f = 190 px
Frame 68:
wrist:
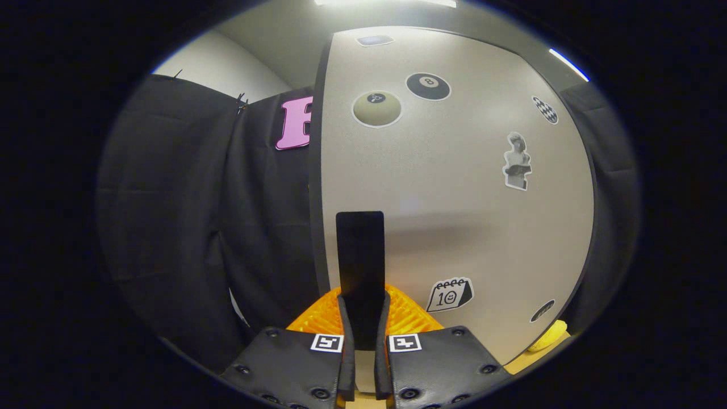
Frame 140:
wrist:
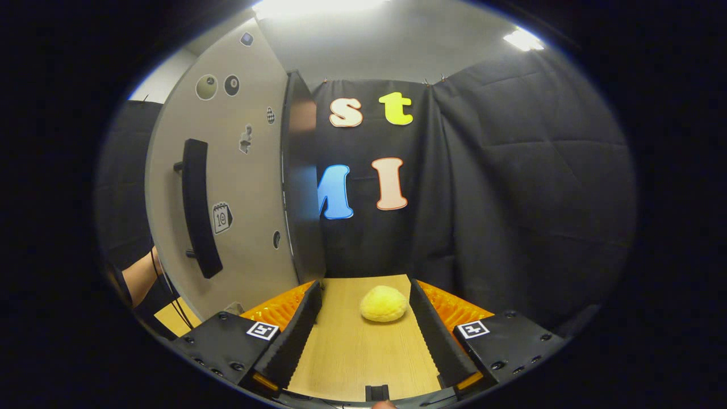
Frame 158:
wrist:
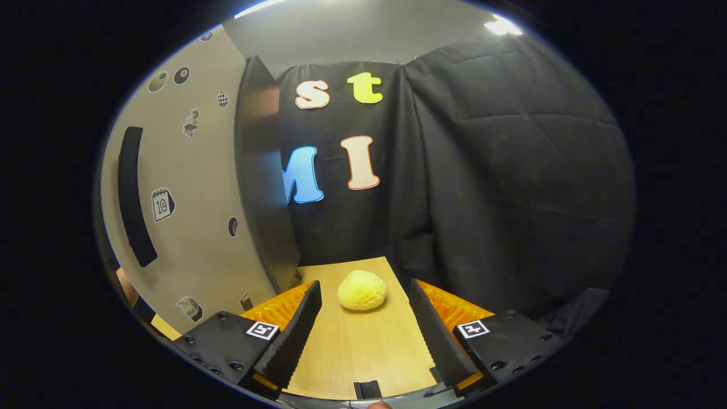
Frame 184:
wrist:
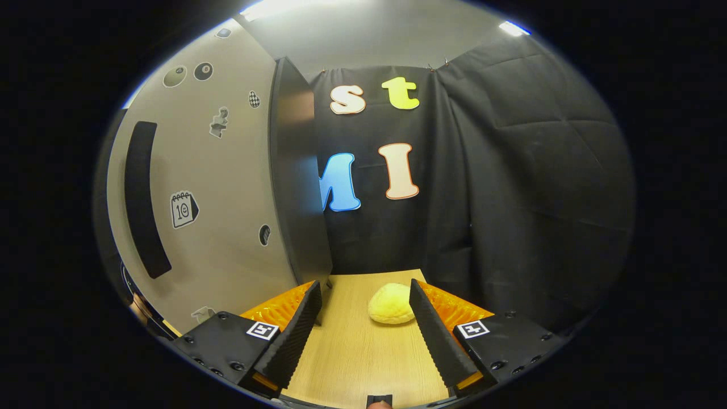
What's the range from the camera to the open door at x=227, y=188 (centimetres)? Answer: 21.2 centimeters
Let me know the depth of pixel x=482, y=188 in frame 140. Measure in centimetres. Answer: 67.4 centimeters
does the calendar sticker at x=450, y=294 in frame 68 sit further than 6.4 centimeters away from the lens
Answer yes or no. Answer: yes
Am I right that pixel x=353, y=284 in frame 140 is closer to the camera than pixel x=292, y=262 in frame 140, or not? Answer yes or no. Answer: no
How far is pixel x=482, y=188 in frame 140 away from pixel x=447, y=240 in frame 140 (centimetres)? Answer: 38.3 centimeters
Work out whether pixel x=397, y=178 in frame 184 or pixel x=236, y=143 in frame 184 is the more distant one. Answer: pixel x=397, y=178 in frame 184
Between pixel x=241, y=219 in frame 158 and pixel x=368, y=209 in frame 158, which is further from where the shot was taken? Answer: pixel x=368, y=209 in frame 158
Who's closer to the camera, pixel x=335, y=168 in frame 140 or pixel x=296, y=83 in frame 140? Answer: pixel x=296, y=83 in frame 140
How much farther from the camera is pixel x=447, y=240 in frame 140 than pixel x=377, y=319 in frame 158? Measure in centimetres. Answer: 44.9 centimeters
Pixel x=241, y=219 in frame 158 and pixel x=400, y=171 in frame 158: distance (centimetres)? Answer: 75.7 centimeters
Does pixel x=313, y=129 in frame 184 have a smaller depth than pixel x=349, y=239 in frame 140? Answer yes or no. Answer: yes
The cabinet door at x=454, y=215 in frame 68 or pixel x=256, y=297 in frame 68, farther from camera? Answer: pixel x=256, y=297 in frame 68
